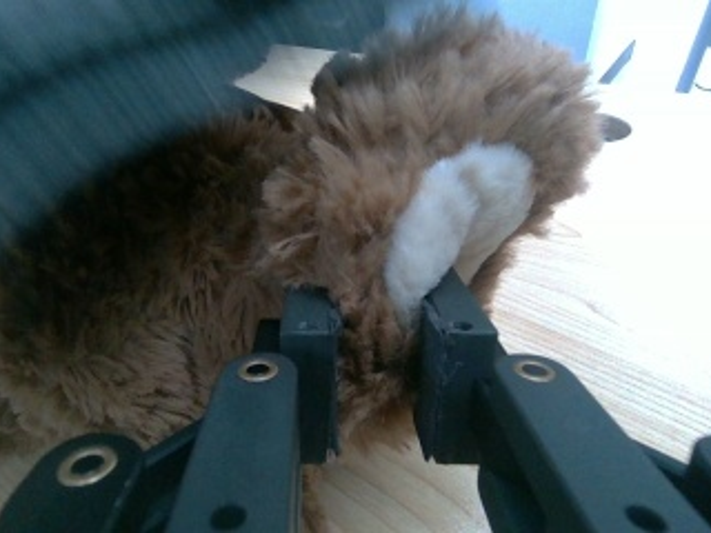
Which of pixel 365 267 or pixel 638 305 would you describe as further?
pixel 638 305

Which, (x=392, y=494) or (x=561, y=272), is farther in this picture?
(x=561, y=272)

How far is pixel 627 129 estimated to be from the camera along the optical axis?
349mm

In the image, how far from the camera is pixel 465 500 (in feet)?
0.517

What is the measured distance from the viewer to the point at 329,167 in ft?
0.277

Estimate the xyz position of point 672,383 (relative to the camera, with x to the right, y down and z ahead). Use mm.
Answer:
(119, 44, 188)

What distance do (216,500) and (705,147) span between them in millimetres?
377

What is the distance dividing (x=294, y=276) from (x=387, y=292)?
0.017 meters

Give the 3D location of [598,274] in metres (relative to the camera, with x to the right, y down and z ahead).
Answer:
(0.116, 0.004, 0.237)

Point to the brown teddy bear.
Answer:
(223, 245)

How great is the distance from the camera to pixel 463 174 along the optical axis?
0.085 meters

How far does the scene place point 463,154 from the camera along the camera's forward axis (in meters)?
0.085

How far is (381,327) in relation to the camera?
8.5 cm

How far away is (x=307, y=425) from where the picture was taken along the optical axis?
0.257 feet

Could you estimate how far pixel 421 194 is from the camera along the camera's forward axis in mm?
84

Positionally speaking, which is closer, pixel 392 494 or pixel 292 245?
pixel 292 245

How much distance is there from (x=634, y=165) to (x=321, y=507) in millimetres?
279

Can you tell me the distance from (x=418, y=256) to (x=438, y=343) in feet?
0.051
